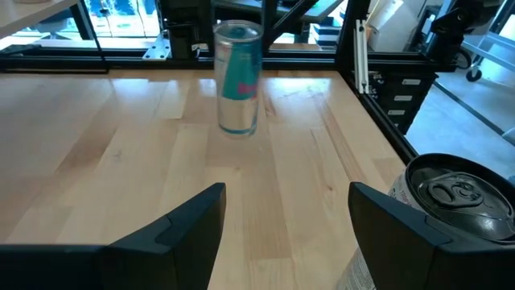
the can at 238,33 depth along approach from the jaw tips - 0.194 m
offset from gripper axis to the can at 238,33 - 0.033 m to the left and 0.075 m up
